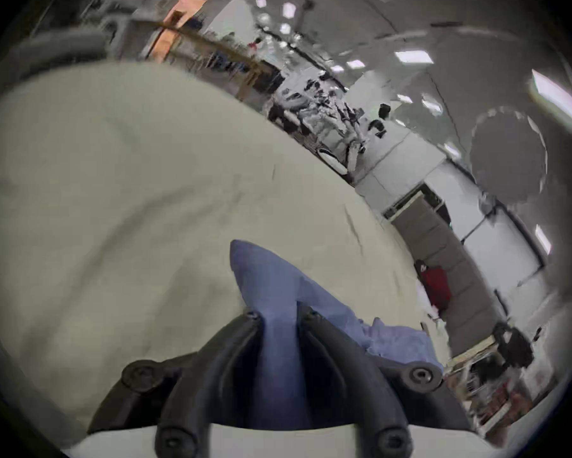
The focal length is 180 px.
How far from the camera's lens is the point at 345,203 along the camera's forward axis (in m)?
0.709

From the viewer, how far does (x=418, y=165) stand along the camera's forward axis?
235.0 cm

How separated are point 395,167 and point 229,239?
11.180ft

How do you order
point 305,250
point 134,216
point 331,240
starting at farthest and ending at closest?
point 331,240 > point 305,250 > point 134,216

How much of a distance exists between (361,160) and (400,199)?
1371 mm

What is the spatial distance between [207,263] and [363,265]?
0.384 metres

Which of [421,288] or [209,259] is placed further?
[421,288]

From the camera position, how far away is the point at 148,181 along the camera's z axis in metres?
0.179

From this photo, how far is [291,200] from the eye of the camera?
398mm

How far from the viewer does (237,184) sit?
0.982 ft

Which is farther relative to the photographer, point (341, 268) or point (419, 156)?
point (419, 156)

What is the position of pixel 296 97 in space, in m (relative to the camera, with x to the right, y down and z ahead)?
(0.219, -2.637, 3.004)

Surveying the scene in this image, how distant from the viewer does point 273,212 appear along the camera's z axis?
0.320 m

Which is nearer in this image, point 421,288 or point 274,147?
point 274,147

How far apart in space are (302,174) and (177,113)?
419 mm

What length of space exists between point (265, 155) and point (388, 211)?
2.906 meters

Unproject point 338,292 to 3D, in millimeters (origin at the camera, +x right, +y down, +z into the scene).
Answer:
(89, 109, 289)

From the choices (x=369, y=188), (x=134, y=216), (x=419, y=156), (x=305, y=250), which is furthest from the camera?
(x=369, y=188)

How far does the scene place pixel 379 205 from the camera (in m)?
2.835

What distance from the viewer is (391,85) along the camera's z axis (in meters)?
3.828

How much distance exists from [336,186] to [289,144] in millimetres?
298

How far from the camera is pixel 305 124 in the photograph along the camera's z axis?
412.1 centimetres

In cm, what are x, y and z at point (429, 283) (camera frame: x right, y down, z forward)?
(77.4, 29.9, 74.5)
